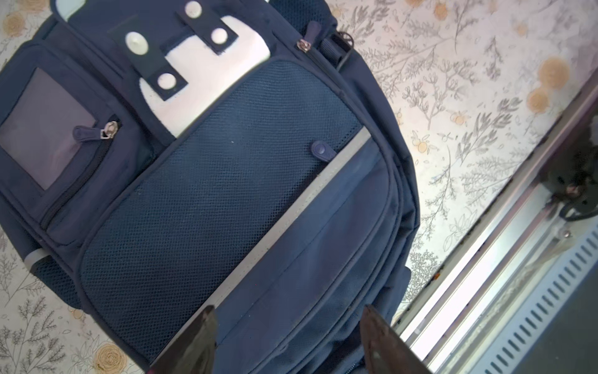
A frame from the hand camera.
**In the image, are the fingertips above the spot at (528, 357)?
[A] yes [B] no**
A

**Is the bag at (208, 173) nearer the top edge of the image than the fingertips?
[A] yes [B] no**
A

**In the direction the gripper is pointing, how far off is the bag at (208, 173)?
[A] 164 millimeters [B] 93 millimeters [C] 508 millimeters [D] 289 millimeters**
B

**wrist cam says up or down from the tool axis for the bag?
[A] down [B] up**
B

